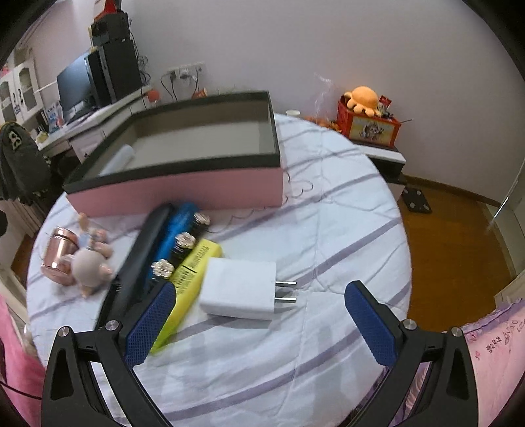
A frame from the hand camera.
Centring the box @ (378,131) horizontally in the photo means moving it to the left.
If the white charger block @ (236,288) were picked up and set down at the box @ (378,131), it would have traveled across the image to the right.
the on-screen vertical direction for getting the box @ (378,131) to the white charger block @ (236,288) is down
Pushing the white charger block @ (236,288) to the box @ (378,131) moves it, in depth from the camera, farther
